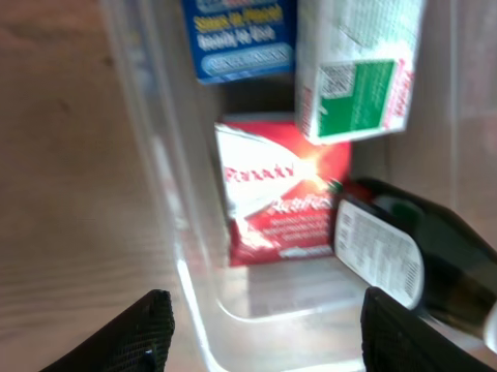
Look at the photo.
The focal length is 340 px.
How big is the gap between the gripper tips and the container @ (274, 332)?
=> 18.0 centimeters
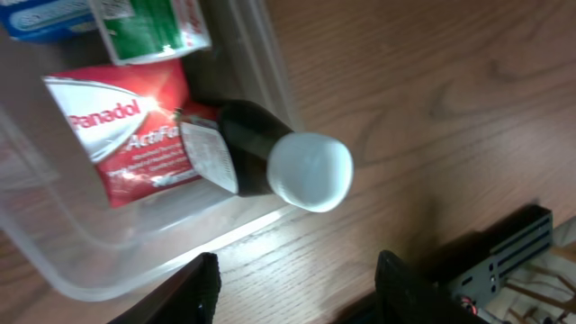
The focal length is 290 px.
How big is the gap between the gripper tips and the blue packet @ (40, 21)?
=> 18.7 centimeters
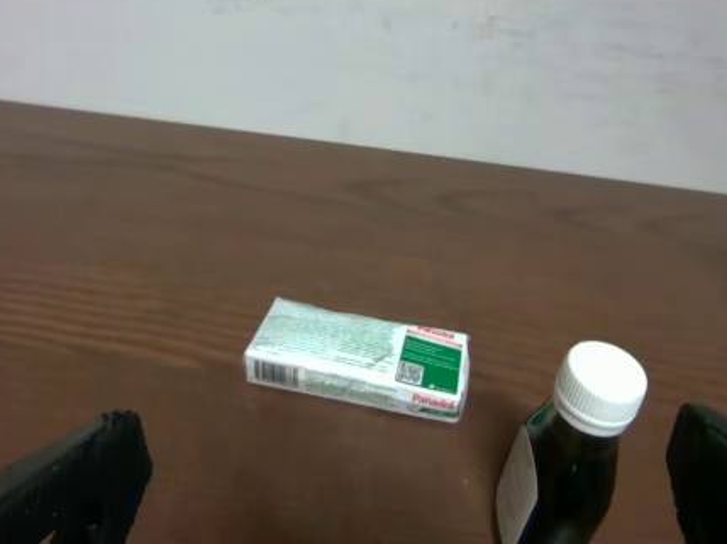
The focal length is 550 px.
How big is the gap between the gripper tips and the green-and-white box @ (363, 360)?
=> 21.2 centimeters
